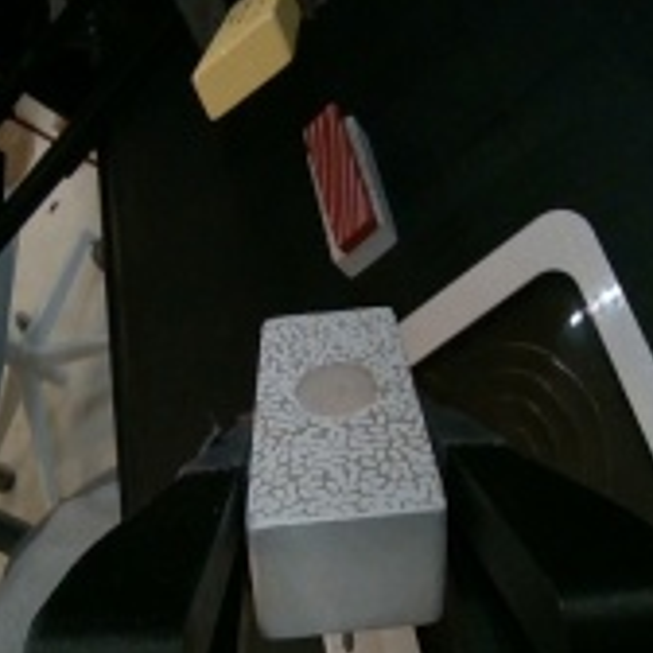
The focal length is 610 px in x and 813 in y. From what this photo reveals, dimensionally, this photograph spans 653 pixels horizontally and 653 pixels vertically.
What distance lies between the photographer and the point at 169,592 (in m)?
0.077

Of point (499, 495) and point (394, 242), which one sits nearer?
point (499, 495)

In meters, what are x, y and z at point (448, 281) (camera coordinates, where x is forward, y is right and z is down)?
(0.356, 0.070, -0.019)

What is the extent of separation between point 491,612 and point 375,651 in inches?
8.05

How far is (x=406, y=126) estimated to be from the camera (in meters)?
0.416

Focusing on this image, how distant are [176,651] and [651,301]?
11.06 inches

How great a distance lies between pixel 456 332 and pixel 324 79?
0.219m

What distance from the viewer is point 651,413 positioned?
0.874 feet

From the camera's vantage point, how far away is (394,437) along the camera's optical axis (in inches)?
4.40

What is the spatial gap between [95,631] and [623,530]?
7.1 centimetres

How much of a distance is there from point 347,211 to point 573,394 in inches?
6.21

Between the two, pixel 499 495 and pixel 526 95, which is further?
pixel 526 95

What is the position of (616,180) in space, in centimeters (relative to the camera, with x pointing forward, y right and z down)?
(31.9, 14.8, -5.6)

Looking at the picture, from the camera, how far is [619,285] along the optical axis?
0.985 ft

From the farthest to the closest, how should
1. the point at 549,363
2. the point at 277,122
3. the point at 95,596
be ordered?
the point at 277,122 > the point at 549,363 > the point at 95,596

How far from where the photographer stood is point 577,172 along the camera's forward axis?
33.4 cm

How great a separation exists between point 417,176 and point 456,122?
1.36 inches

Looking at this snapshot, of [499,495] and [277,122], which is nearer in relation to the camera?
[499,495]

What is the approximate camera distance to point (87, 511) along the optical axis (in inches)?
23.27

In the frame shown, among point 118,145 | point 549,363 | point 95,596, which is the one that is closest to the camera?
point 95,596

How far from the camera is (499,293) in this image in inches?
12.91

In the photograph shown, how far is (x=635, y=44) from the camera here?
338mm

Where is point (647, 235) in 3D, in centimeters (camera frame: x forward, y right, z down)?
(30.2, 15.6, -3.3)
